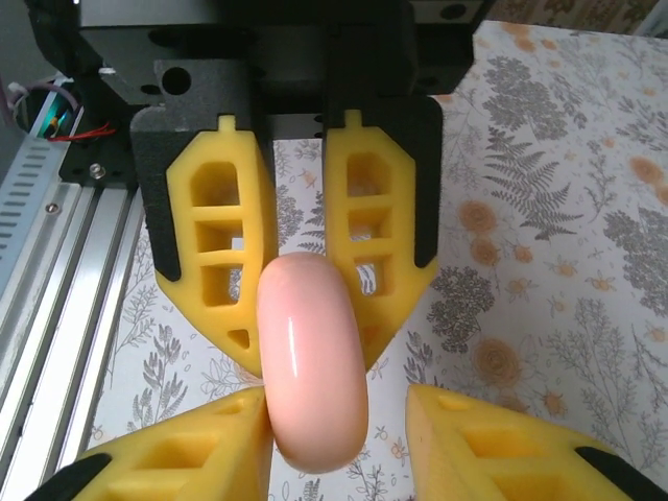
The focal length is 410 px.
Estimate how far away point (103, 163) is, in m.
0.38
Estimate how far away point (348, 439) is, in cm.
7.7
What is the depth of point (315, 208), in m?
0.40
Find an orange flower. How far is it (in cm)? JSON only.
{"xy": [495, 359], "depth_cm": 34.0}
